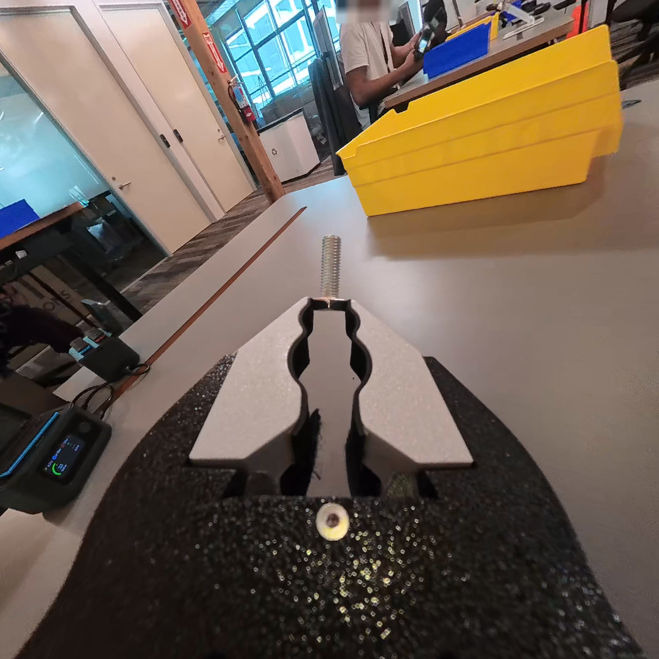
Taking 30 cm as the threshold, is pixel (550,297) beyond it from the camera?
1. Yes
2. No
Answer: 2.
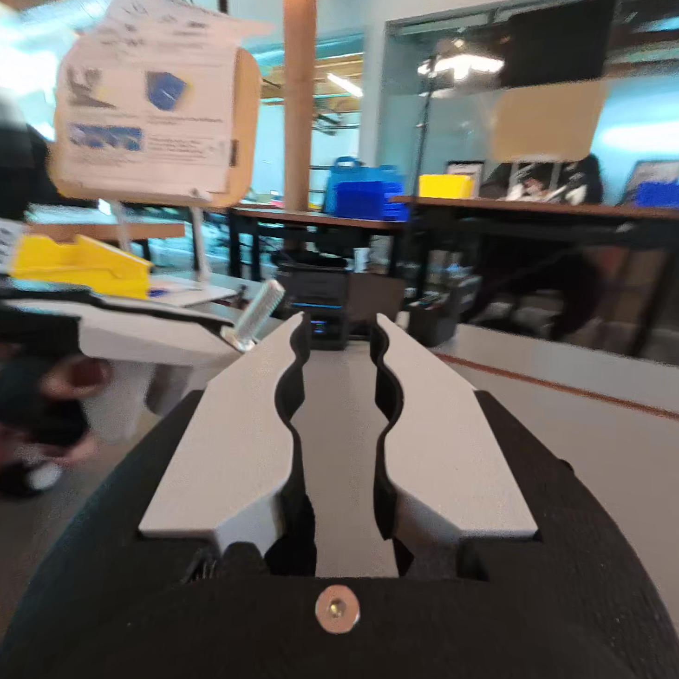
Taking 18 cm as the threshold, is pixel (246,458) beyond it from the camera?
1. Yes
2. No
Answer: 2.
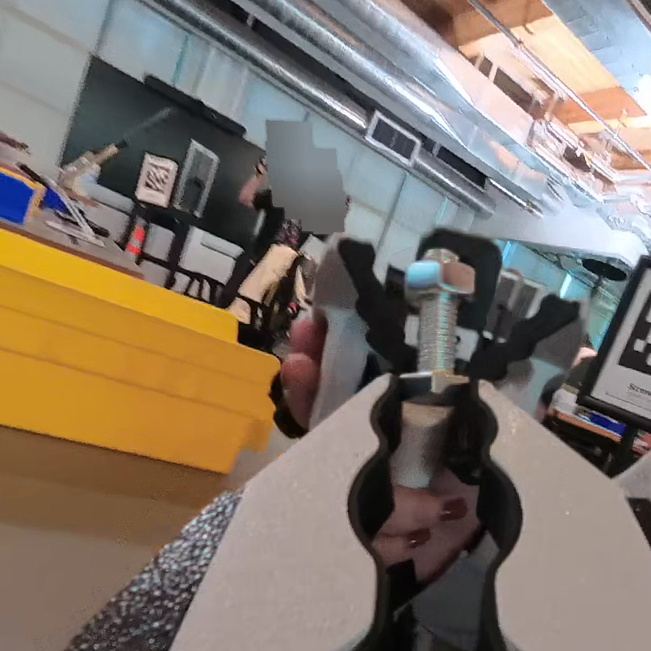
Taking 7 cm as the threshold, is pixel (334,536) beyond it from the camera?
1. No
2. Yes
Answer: 2.
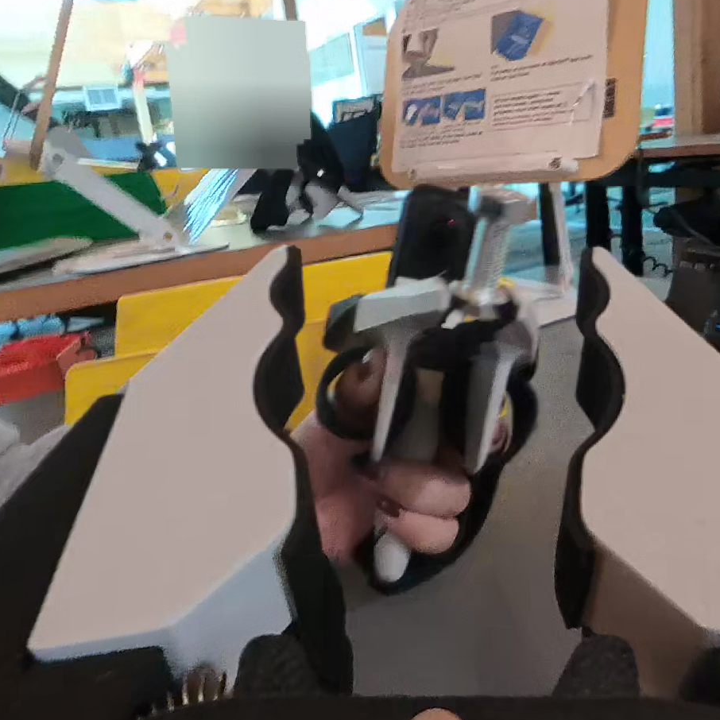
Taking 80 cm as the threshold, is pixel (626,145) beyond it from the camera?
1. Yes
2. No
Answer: 2.
